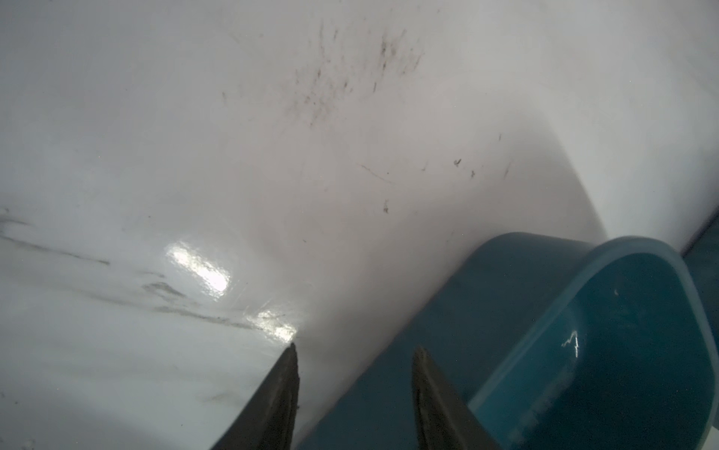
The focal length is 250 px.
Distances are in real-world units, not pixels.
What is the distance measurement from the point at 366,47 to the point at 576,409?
0.256 metres

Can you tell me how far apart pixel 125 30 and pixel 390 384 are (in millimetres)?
184

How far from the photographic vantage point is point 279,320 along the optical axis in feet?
0.436

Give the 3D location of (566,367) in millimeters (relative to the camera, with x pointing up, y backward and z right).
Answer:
(-104, -187, 156)

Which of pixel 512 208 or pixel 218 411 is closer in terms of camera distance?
pixel 218 411

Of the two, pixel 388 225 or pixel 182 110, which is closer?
pixel 182 110

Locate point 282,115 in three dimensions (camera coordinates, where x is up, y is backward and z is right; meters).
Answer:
(0.045, -0.118, -0.034)

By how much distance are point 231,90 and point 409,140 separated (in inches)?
3.47

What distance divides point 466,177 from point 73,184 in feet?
0.607

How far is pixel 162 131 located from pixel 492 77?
0.551 ft

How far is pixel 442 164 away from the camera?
0.469 ft

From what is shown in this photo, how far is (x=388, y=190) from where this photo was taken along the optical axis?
137 millimetres

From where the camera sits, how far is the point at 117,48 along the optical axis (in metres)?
0.099

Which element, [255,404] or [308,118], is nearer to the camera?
[255,404]

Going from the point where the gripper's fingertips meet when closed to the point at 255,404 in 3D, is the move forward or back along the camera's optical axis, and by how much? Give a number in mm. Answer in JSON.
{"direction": "back", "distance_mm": 26}

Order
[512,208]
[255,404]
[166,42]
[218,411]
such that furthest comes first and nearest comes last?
1. [512,208]
2. [218,411]
3. [166,42]
4. [255,404]

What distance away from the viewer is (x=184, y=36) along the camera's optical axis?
104 millimetres

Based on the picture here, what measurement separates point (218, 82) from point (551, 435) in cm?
28.4

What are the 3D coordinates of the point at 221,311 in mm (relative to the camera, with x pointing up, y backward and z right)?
(-43, -125, -67)

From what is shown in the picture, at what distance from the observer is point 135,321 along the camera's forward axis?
0.379 ft

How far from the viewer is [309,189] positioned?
0.126 metres

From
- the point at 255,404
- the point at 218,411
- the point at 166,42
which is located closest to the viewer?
the point at 255,404

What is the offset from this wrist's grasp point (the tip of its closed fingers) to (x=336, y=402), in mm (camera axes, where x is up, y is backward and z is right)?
(-50, -54, -11)

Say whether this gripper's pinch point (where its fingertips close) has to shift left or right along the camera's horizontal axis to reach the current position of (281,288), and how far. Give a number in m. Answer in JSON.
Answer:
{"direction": "left", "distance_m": 0.038}

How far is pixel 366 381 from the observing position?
0.142m

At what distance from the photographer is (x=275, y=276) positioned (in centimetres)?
12.9

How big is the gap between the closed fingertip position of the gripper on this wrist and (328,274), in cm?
4.9
